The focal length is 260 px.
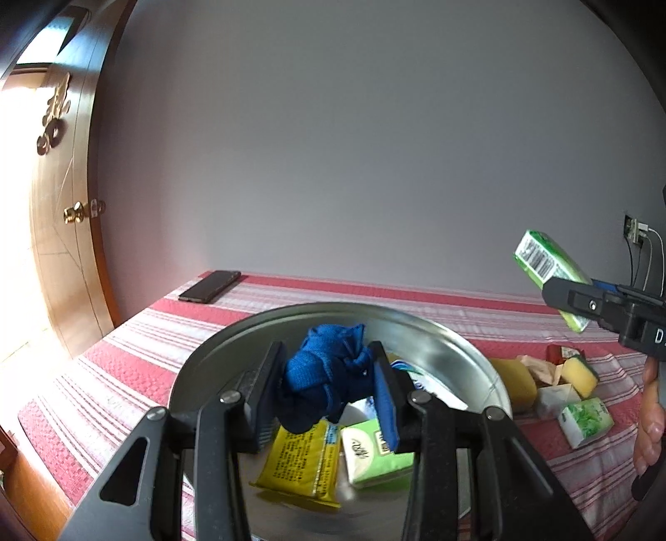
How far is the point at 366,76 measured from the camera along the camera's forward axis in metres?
0.39

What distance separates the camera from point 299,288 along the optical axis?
1.651ft

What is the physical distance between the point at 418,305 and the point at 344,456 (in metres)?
0.34

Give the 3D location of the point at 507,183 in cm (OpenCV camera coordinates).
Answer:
(39.1, -21.9, 41.7)

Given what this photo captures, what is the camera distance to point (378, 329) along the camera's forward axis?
11.17 inches

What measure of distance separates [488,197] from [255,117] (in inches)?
20.93

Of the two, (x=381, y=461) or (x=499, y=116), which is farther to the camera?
(x=499, y=116)

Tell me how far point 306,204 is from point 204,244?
0.28 m

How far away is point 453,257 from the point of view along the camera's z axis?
50.0cm

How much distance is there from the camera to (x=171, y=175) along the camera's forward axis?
0.54 m

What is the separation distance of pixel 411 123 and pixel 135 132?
2.492 feet

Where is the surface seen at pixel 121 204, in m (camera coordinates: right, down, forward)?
(-0.657, -0.258, 0.592)

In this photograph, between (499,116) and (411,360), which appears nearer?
(411,360)

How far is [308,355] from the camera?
0.10 meters

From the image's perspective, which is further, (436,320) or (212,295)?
(212,295)

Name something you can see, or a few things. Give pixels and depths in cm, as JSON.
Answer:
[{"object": "striped table", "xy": [125, 366], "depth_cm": 24.3}, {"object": "green tissue pack", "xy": [375, 454], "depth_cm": 14.0}, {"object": "yellow packet", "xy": [300, 466], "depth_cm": 14.3}, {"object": "metal basin", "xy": [441, 346], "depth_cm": 24.0}]

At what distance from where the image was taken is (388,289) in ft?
1.66

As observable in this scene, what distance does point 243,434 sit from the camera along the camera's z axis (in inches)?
2.46
